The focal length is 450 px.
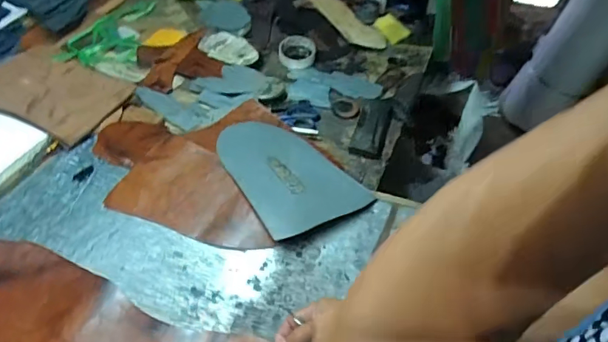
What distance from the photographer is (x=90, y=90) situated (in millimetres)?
833

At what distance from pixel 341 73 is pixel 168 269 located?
61.2 centimetres

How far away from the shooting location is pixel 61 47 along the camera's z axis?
1039 millimetres

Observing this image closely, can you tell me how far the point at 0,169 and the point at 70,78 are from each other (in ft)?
0.676

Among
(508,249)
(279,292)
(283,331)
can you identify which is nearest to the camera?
(508,249)

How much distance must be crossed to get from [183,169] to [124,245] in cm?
15.5

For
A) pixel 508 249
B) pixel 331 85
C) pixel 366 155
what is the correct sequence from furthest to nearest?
pixel 331 85 > pixel 366 155 > pixel 508 249

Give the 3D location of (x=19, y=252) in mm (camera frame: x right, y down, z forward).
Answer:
(-397, 114, 619)

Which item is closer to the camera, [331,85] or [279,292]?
[279,292]

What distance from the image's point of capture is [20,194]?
71.1 centimetres

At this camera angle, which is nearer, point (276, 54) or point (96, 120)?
point (96, 120)

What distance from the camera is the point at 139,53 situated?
1.009 meters

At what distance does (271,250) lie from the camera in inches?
24.55

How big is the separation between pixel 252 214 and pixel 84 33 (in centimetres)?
72.4

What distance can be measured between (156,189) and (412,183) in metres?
0.708

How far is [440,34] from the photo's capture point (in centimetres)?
108.7

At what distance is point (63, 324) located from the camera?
21.68 inches

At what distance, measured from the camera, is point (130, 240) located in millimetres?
647

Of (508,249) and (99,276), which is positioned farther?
(99,276)

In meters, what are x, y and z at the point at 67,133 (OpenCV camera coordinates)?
(-0.425, -0.067, 0.803)

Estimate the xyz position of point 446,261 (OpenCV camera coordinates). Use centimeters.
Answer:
(5.8, 3.7, 18.6)

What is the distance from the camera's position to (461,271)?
0.184m

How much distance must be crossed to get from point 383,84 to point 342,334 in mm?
844
